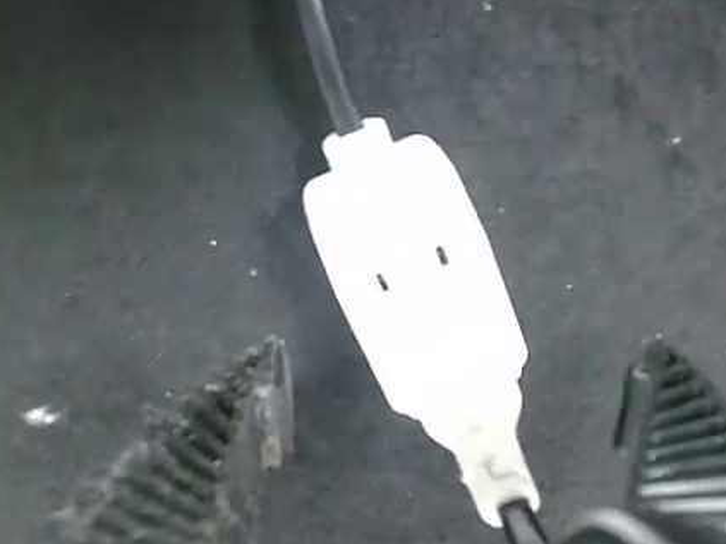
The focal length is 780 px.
distance from camera to pixel column 62, row 433 (millimetres): 160
pixel column 115, row 386 depth value (millimetres): 158
farther from viewpoint pixel column 103, row 503 vs pixel column 694, row 145: pixel column 694, row 145
spatial distance pixel column 103, row 503 to pixel column 62, row 433 (millimetres): 76
pixel column 682, row 96 depth estimate (millimetres): 159
lens-to-pixel column 150, row 326 distance (millimetres): 154
Euclidean distance pixel column 608, row 308 to pixel column 682, row 96 (millimetres): 48
Euclidean pixel column 115, row 386–pixel column 694, row 145 (millimetres): 130
